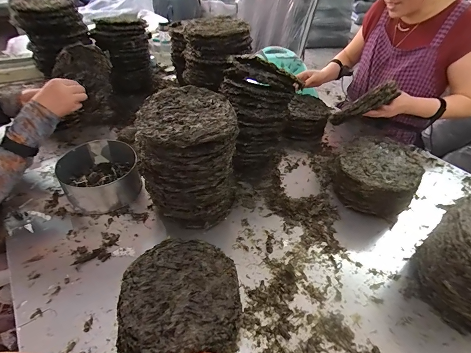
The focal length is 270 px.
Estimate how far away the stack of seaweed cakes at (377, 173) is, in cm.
72.7
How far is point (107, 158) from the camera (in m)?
0.652
